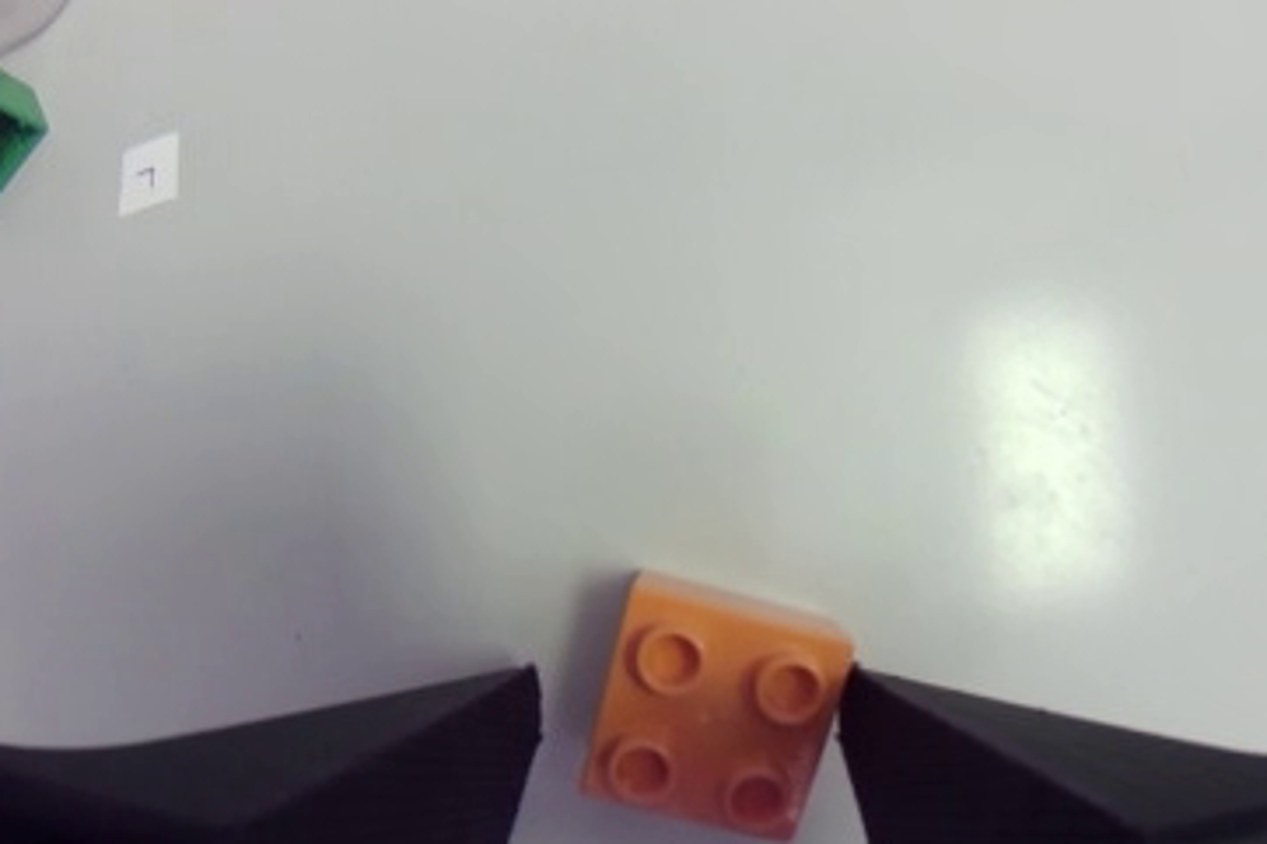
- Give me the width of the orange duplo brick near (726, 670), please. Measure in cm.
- Around 3.2 centimetres.
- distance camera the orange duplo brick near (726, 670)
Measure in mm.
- Around 105 millimetres.
